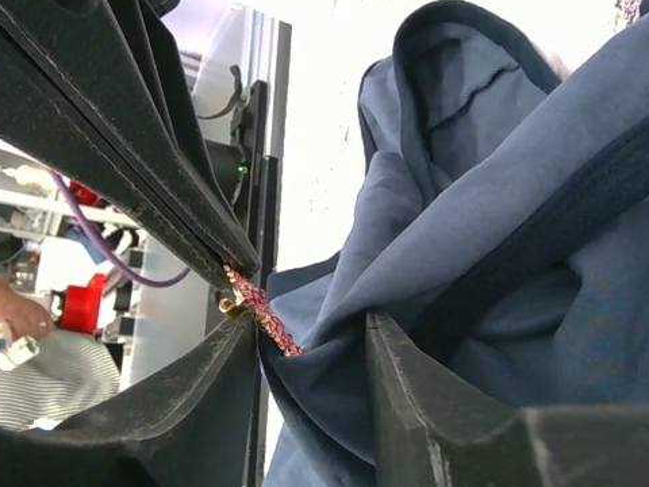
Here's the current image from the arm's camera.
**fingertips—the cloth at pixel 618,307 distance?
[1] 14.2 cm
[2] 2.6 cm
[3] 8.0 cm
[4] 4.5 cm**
3

